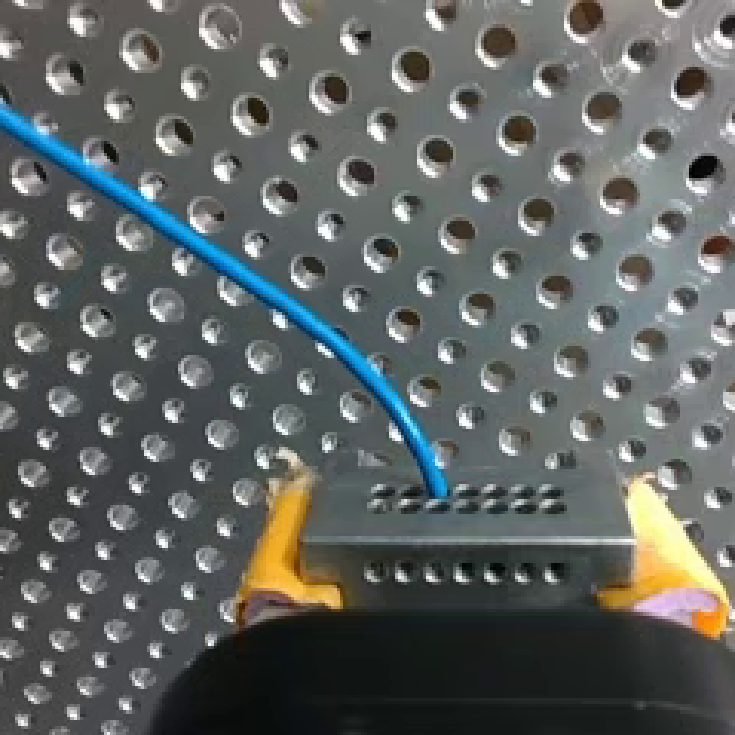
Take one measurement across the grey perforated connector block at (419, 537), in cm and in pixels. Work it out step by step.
True span ≈ 3.8 cm
Opposite edges: (304, 539), (631, 535)
Apparent span = sqrt((631 - 304)^2 + (539 - 535)^2) = 327 px
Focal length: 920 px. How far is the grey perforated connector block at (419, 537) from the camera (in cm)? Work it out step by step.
Distance = focal length * true span / apparent span = 920 * 3.8 / 327 = 10.7 cm
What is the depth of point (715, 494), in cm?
26.0
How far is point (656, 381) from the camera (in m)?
0.24
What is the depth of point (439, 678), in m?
0.08
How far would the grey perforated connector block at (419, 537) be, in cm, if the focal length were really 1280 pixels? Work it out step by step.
Distance = focal length * true span / apparent span = 1280 * 3.8 / 327 = 14.9 cm
